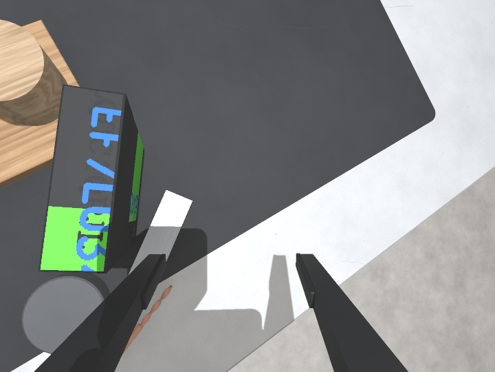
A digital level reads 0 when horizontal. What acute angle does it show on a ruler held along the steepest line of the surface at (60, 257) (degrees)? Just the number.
0

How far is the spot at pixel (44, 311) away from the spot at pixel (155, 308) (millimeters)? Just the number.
61

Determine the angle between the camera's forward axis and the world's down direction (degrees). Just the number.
15

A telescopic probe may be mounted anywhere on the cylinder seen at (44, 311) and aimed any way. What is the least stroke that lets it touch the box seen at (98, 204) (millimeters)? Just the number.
19

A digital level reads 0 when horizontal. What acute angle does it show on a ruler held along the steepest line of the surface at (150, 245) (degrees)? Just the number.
0

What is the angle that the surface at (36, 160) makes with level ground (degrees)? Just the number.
1

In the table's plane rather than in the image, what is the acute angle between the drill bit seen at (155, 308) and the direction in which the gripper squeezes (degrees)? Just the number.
52

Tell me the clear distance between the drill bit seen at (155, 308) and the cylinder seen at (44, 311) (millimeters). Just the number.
17

